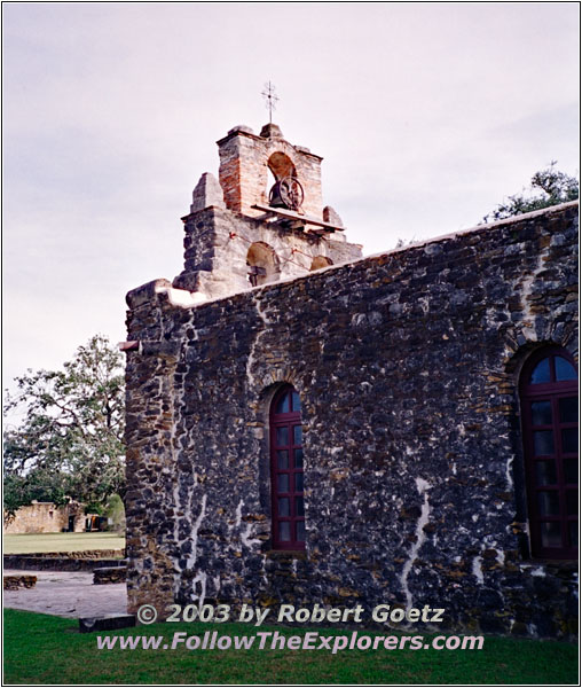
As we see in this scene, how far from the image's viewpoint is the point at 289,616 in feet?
32.6

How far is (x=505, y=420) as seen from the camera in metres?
8.24

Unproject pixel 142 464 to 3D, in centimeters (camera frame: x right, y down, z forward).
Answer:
(-229, 186, 1218)

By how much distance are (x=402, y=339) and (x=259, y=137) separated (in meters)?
6.63

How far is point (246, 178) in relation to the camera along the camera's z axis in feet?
46.1

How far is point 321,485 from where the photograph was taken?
988cm

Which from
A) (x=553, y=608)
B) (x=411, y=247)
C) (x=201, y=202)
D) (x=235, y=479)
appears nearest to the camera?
(x=553, y=608)

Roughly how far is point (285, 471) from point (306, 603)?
1.75 metres

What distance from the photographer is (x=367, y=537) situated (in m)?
9.27

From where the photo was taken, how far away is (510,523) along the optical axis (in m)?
8.07

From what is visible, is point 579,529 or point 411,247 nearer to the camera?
point 579,529

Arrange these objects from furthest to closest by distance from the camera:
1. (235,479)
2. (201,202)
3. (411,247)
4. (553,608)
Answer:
1. (201,202)
2. (235,479)
3. (411,247)
4. (553,608)

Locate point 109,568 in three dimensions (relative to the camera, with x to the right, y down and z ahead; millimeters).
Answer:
(-4033, 4975, 17562)

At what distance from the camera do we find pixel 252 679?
7.29 m

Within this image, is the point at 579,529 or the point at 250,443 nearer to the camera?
the point at 579,529

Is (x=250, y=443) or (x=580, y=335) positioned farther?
(x=250, y=443)

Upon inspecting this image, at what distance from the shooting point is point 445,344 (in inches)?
348

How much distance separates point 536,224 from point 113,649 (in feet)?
22.0

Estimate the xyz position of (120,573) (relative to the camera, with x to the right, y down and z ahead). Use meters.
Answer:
(-3.80, 5.13, 17.67)

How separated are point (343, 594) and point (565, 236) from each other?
4816mm

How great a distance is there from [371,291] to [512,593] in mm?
3780

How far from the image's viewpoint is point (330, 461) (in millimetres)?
9820

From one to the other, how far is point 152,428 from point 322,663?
537 cm
